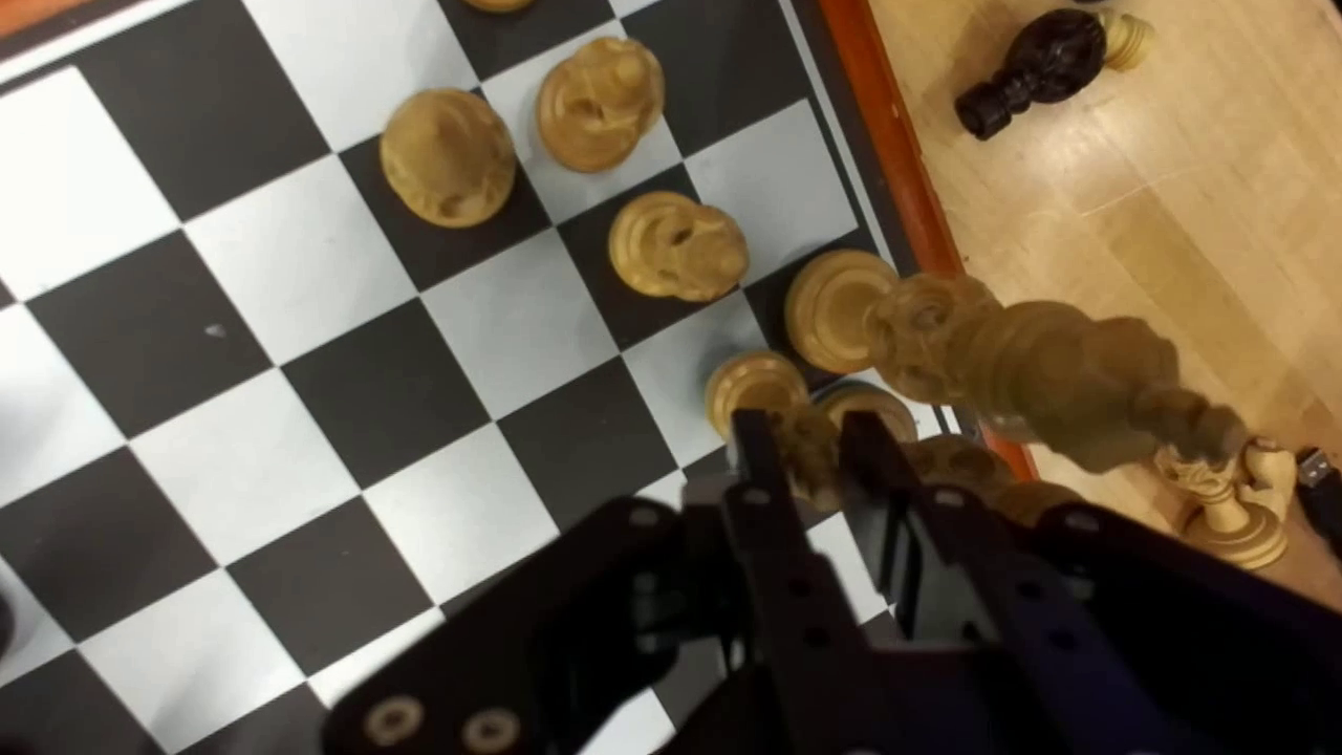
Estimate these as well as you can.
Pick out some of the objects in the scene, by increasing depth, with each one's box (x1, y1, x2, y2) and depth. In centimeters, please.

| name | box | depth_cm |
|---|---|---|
| chessboard | [0, 0, 916, 755] | 19.7 |
| dark brown chess piece | [955, 8, 1153, 141] | 22.8 |

